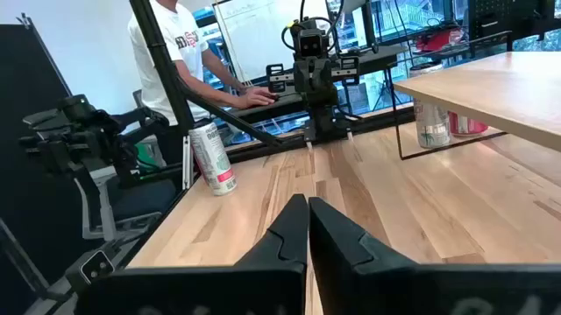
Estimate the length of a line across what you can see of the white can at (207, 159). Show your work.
Real size ≈ 6.2 cm
Endpoints: (197, 163), (225, 153)
Size in pixels = √((225 − 197)² + (163 − 153)²) = 30 px
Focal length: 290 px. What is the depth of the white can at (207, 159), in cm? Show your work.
Distance = focal length × real size ÷ size in pixels = 290 × 6.2 ÷ 30 = 59.9 cm
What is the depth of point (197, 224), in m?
0.524
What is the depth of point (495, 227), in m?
0.323
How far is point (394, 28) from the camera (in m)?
3.272
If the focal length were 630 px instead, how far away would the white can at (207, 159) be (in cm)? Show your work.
Distance = focal length × real size ÷ size in pixels = 630 × 6.2 ÷ 30 = 130.2 cm
